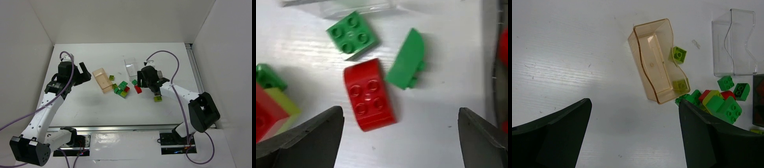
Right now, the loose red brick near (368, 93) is 0.072m from the gripper tips.
